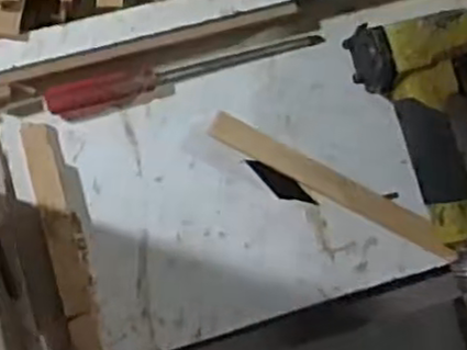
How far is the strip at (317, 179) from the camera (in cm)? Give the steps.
Edges: (211, 125), (456, 253)
Physical size: about 21.4 cm
Size in the image = sqrt((456 - 211)^2 + (253 - 125)^2) = 276 px
Focal length: about 770 px
Depth = focal length * physical size / size in the image = 770 * 21.4 / 276 = 59.7 cm
